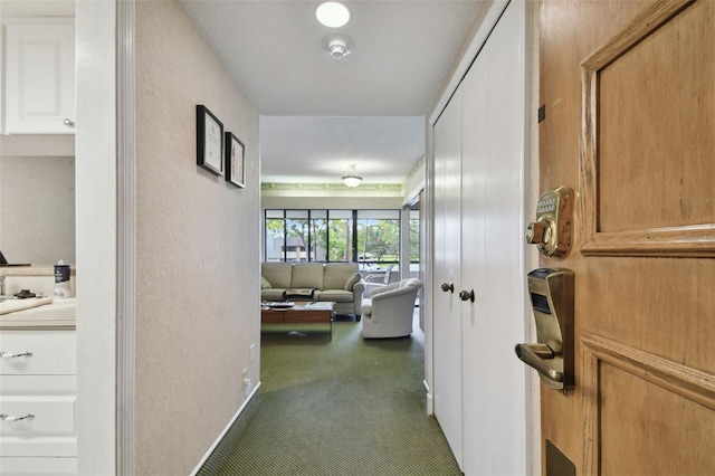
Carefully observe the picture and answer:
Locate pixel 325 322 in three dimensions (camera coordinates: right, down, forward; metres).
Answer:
(-0.41, 1.08, 4.34)

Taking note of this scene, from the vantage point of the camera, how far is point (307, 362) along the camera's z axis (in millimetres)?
3445

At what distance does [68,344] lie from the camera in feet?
4.10

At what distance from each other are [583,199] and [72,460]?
5.94 feet

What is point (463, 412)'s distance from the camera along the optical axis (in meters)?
1.69

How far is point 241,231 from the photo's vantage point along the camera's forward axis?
7.70 ft

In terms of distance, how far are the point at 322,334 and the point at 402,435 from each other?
98.5 inches

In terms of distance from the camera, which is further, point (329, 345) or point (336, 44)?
point (329, 345)

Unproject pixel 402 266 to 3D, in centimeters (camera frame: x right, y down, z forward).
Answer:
(96, 60, 718)

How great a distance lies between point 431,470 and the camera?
179cm

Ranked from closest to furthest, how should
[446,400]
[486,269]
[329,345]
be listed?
[486,269] → [446,400] → [329,345]

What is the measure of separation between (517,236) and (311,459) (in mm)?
1659

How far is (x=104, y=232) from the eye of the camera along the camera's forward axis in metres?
1.11

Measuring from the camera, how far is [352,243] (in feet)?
24.2

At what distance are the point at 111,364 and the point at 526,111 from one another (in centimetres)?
154

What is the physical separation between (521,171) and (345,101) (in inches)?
67.7

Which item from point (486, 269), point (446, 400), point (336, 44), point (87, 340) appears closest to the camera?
point (87, 340)

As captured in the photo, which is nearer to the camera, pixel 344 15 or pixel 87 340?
pixel 87 340

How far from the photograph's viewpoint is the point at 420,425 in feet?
7.34

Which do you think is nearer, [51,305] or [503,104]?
[503,104]

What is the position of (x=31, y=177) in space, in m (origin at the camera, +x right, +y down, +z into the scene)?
(-1.79, -0.34, 1.87)

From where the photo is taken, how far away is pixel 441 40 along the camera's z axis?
1.73 metres

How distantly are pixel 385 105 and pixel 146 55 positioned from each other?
1.66 metres
